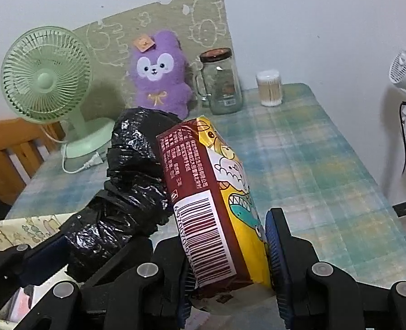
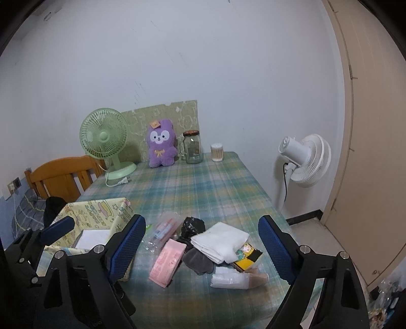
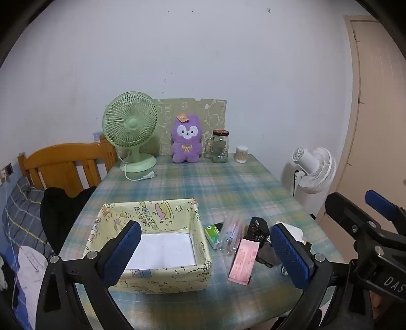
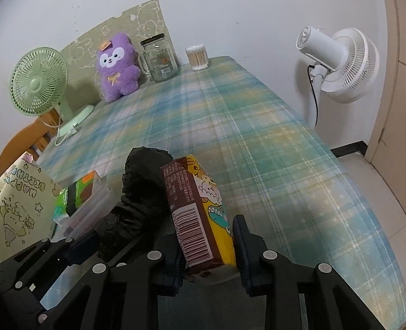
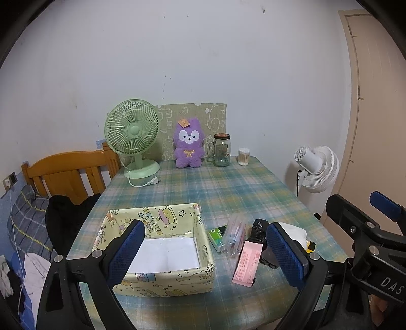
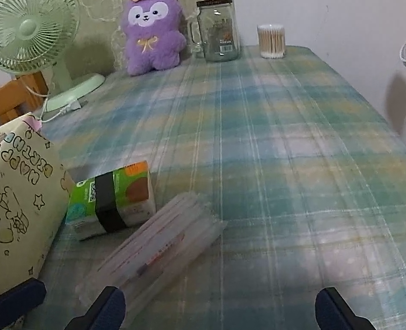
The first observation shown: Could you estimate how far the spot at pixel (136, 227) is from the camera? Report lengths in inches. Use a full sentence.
The distance from the camera to the spot at pixel (136, 227) comes out to 5.6 inches.
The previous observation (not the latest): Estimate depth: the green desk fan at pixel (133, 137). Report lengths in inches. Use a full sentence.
The distance from the camera to the green desk fan at pixel (133, 137) is 19.7 inches.
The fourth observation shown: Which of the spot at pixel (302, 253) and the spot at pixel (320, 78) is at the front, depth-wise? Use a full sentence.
Comparing the spot at pixel (302, 253) and the spot at pixel (320, 78), the smaller distance from the camera belongs to the spot at pixel (302, 253).
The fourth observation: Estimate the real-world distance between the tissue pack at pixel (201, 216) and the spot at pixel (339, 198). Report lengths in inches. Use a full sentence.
The spot at pixel (339, 198) lies at a distance from the tissue pack at pixel (201, 216) of about 4.7 inches.
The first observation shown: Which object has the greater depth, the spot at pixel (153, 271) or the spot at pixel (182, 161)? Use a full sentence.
Comparing the spot at pixel (153, 271) with the spot at pixel (182, 161), the object at greater depth is the spot at pixel (182, 161).
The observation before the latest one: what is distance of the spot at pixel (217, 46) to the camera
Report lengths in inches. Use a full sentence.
The distance between the lens and the spot at pixel (217, 46) is 21.7 inches.
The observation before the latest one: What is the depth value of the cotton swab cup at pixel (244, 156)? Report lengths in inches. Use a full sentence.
The z-distance from the camera to the cotton swab cup at pixel (244, 156) is 28.0 inches.
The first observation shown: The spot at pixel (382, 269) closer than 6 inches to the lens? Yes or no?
no
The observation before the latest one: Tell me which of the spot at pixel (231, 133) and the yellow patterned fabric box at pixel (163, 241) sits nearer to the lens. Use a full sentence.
From the camera's viewpoint, the closer of the spot at pixel (231, 133) and the yellow patterned fabric box at pixel (163, 241) is the yellow patterned fabric box at pixel (163, 241).
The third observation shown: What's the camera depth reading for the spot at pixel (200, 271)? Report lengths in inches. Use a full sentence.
The spot at pixel (200, 271) has a depth from the camera of 7.2 inches.
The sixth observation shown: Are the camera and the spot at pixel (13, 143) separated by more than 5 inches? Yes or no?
yes
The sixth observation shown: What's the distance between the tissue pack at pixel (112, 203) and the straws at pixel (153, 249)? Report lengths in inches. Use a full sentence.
The Euclidean distance from the tissue pack at pixel (112, 203) to the straws at pixel (153, 249) measures 2.2 inches.
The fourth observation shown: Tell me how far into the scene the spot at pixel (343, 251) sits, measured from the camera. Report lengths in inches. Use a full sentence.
The spot at pixel (343, 251) appears at a camera distance of 3.5 inches.
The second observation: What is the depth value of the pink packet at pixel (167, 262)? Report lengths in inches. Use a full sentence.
The z-distance from the camera to the pink packet at pixel (167, 262) is 9.8 inches.
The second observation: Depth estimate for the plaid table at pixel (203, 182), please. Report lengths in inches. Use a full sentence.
The distance from the camera to the plaid table at pixel (203, 182) comes out to 21.3 inches.
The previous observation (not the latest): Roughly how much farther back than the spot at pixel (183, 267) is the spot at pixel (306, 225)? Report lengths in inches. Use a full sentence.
The depth gap between the spot at pixel (183, 267) and the farther spot at pixel (306, 225) is 3.6 inches.
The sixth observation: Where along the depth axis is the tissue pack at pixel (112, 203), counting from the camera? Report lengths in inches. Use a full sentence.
Looking through the camera, the tissue pack at pixel (112, 203) is about 7.6 inches away.
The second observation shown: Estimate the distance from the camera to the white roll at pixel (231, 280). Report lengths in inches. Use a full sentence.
The white roll at pixel (231, 280) appears at a camera distance of 8.0 inches.
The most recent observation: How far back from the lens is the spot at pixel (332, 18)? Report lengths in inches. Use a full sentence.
From the look of it, the spot at pixel (332, 18) is 21.2 inches from the camera.
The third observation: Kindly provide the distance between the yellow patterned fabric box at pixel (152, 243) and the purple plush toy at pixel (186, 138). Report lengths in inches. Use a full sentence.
Between the yellow patterned fabric box at pixel (152, 243) and the purple plush toy at pixel (186, 138), the distance is 18.7 inches.
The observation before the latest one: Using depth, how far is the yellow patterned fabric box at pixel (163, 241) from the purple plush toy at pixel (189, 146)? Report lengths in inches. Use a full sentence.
The segment joining the yellow patterned fabric box at pixel (163, 241) and the purple plush toy at pixel (189, 146) has a length of 17.6 inches.
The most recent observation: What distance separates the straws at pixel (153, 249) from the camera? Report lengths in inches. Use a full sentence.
The distance from the camera to the straws at pixel (153, 249) comes out to 6.2 inches.
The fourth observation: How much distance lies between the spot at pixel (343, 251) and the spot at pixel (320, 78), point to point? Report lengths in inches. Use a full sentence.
The distance of the spot at pixel (343, 251) from the spot at pixel (320, 78) is about 23.0 inches.
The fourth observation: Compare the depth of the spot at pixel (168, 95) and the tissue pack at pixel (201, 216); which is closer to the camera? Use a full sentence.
Of the spot at pixel (168, 95) and the tissue pack at pixel (201, 216), the one in front from the camera's view is the tissue pack at pixel (201, 216).
